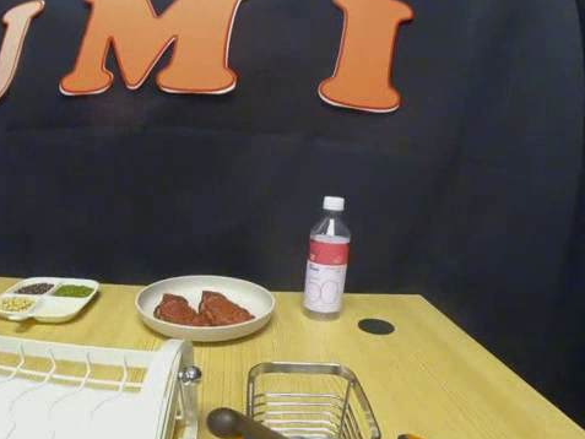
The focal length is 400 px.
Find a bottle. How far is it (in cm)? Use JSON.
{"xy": [329, 234], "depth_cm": 52.9}
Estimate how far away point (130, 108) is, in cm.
57.9
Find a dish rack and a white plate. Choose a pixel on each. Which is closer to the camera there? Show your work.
Dish rack: pixel (30, 402), depth ≈ 26.3 cm
White plate: pixel (188, 286), depth ≈ 59.2 cm
Compare the depths: 26.3 < 59.2
Answer: dish rack
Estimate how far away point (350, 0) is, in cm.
57.5
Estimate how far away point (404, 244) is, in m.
0.733
